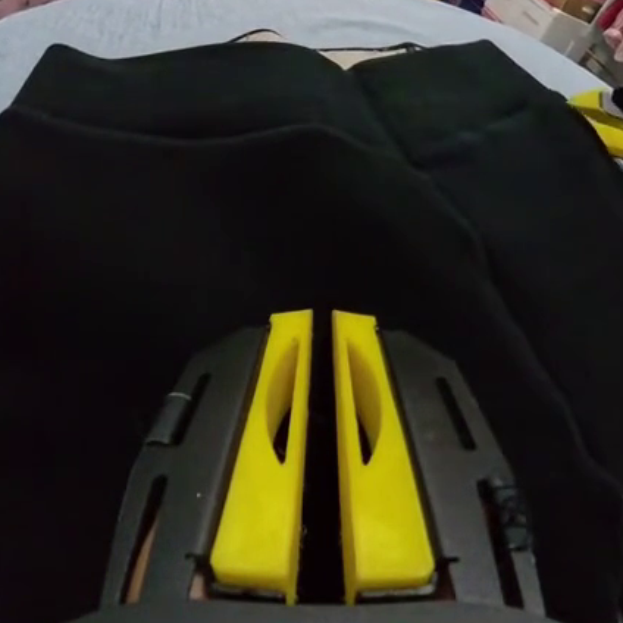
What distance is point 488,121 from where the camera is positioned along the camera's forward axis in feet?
0.968

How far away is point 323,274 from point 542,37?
240.0 cm

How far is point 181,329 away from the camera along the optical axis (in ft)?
0.550

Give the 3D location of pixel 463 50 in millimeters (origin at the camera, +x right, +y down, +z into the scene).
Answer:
(146, -255, 343)

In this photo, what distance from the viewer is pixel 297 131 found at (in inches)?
8.14

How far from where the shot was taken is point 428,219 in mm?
211

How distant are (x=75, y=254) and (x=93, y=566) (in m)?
0.130

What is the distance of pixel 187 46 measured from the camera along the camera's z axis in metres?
0.292

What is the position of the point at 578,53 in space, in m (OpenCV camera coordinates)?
(1.476, -1.456, 1.771)

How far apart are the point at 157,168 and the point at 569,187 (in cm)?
29.1

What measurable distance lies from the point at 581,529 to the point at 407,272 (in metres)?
0.154

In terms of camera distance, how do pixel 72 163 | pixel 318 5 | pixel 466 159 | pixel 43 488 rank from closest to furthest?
pixel 43 488, pixel 72 163, pixel 466 159, pixel 318 5

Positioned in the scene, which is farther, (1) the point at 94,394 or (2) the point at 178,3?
(2) the point at 178,3

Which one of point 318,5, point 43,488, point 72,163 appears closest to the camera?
point 43,488

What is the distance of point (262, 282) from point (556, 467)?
0.537ft

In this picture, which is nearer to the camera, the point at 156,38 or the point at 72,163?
the point at 72,163

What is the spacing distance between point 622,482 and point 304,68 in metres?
0.312

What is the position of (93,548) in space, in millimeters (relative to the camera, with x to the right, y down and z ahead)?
(-84, 89, 130)

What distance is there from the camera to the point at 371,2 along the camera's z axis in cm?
39.8

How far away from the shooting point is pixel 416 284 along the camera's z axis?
0.631 feet

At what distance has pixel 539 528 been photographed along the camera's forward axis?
6.10 inches

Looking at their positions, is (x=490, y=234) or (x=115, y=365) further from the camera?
(x=490, y=234)

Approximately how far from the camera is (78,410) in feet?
0.488
